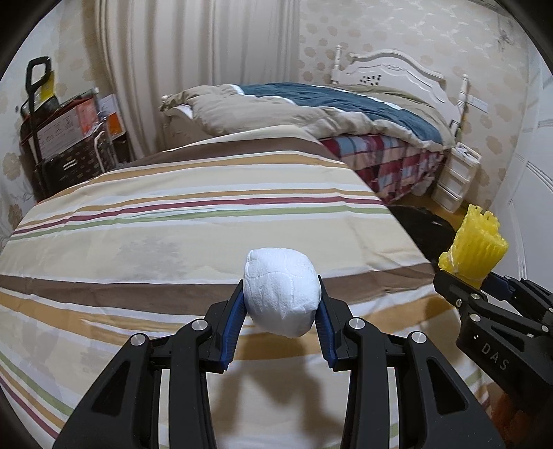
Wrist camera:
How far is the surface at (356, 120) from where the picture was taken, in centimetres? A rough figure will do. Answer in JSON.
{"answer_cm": 52}
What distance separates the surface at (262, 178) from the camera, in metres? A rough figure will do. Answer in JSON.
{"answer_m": 0.30}
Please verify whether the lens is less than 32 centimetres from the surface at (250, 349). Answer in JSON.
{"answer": true}
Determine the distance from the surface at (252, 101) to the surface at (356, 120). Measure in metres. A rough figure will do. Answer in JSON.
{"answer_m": 0.32}
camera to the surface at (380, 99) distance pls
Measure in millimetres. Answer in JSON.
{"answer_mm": 1434}
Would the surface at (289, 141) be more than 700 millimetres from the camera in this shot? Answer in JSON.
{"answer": false}
